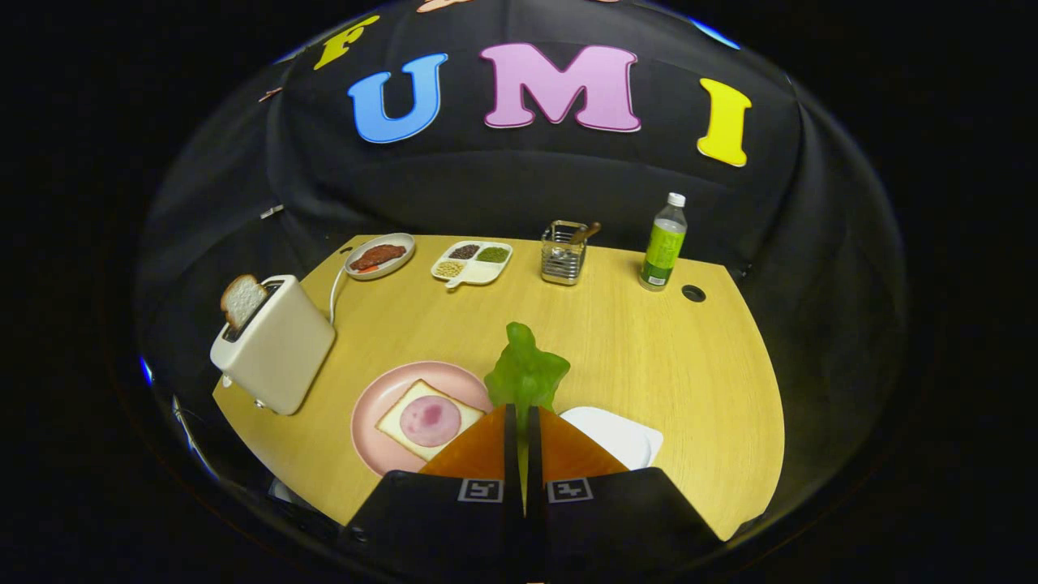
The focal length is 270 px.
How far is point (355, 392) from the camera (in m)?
0.323
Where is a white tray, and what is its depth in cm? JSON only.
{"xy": [620, 434], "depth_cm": 26.4}
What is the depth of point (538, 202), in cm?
62.5
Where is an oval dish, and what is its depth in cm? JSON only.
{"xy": [379, 256], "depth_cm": 60.0}
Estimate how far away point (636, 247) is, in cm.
66.7
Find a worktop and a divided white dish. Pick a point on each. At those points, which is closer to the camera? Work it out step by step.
Worktop: pixel (649, 349), depth ≈ 37.2 cm
Divided white dish: pixel (472, 263), depth ≈ 55.6 cm
Comparison: 37.2 < 55.6
Answer: worktop
